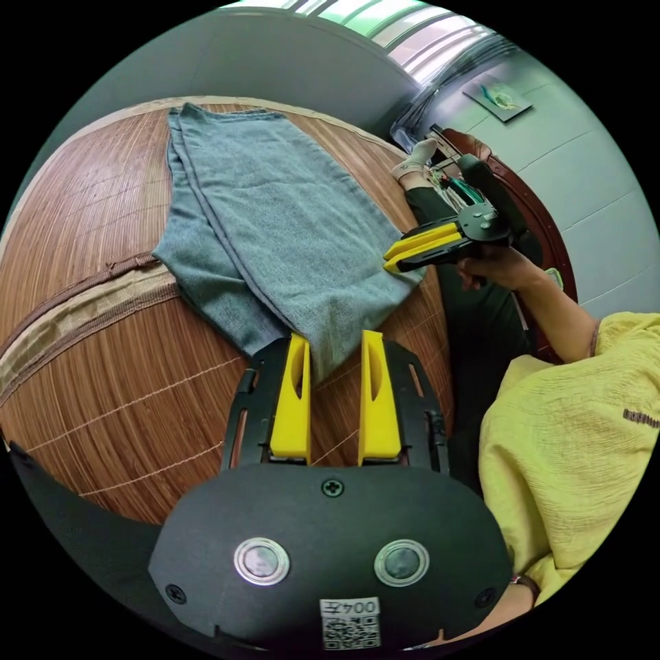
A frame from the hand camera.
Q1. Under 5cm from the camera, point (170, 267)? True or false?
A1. false

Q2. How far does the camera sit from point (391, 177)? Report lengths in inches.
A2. ~22.8in

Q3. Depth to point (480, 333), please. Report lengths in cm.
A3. ~34.4cm

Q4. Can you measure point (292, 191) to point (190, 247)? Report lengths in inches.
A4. ~7.6in

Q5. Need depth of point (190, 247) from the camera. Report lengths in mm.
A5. ~144mm

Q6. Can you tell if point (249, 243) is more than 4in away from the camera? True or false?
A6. true

